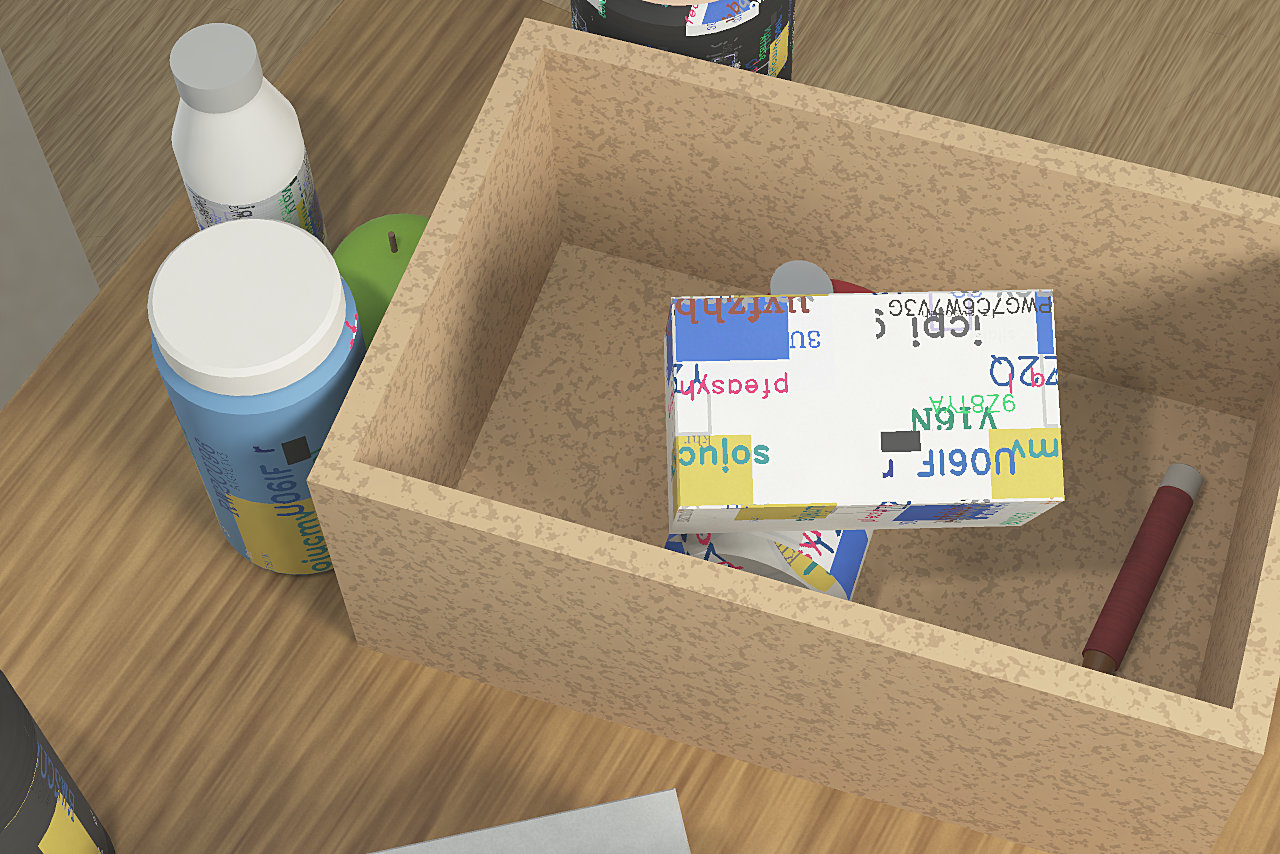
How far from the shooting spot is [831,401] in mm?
672

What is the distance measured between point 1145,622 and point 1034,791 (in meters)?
0.106

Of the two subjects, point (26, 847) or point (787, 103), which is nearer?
point (26, 847)

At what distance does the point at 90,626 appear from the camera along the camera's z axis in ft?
2.621

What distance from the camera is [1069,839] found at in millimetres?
730

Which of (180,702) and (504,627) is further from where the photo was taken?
(180,702)

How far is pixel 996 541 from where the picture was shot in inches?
31.65

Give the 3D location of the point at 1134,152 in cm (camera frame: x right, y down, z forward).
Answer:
(42.2, -23.4, 187.7)

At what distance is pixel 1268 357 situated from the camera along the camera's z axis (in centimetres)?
79.2

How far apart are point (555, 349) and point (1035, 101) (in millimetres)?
1150

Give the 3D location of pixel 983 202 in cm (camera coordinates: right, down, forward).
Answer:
(12.0, -7.9, 77.1)

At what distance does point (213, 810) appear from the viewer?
0.761 m

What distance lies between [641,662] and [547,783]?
69 millimetres

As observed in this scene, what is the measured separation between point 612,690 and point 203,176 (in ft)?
0.767

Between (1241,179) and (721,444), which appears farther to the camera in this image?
(1241,179)

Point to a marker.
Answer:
(1142, 569)

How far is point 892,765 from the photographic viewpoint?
0.726m

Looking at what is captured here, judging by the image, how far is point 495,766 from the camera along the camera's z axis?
767 millimetres

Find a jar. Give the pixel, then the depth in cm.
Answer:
[257,376], 69.2 cm
